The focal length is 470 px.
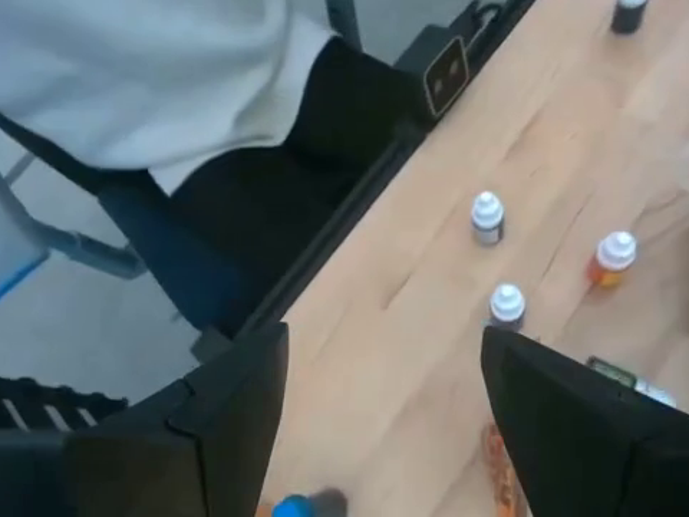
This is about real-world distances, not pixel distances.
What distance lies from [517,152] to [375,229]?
11.0cm

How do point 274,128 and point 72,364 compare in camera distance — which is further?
point 72,364

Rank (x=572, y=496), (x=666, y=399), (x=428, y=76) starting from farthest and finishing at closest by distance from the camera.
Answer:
(x=428, y=76)
(x=666, y=399)
(x=572, y=496)

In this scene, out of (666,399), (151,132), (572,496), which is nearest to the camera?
(572,496)

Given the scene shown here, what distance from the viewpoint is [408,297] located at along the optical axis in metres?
0.299

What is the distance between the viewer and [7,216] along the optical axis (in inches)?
24.20

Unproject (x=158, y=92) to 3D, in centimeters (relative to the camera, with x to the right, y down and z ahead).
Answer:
(-22.6, -20.2, 57.0)

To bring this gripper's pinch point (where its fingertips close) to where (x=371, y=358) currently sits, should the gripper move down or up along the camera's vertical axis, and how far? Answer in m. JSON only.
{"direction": "down", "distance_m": 0.043}

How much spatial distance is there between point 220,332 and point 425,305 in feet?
0.466

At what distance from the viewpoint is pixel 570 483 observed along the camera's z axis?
70mm

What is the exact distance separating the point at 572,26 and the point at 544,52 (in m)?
0.029

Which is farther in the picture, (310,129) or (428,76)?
(310,129)

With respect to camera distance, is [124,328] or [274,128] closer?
[274,128]

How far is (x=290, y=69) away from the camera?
65.0 centimetres

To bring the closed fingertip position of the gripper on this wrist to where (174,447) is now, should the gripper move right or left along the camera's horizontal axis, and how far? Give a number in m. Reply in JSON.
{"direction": "left", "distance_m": 0.032}

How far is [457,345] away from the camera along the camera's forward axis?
279 millimetres

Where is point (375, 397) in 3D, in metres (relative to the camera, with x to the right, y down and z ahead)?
(0.019, 0.084, 0.282)

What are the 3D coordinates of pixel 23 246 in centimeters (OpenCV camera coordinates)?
(-40.6, -1.5, 59.1)

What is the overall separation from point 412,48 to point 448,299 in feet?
0.546

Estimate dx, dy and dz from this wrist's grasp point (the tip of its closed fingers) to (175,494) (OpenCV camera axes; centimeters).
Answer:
(-3.2, 0.8, -5.5)

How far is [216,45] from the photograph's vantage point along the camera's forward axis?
1.856 feet

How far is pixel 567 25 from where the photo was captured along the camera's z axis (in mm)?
341

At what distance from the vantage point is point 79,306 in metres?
1.347

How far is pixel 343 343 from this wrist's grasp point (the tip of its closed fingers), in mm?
196

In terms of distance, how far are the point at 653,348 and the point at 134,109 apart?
22.90 inches

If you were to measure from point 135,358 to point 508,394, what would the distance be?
128.7 cm

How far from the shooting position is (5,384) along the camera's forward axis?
417 millimetres
